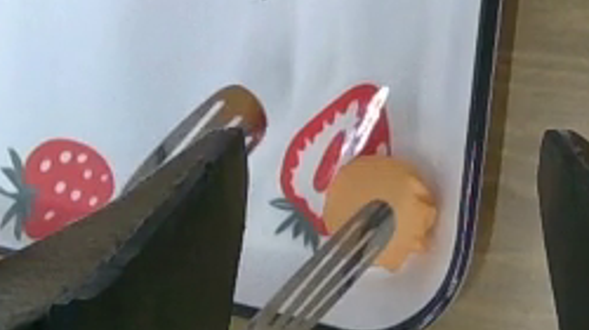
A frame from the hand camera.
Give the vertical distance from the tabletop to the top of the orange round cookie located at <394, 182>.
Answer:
Roughly 21 millimetres.
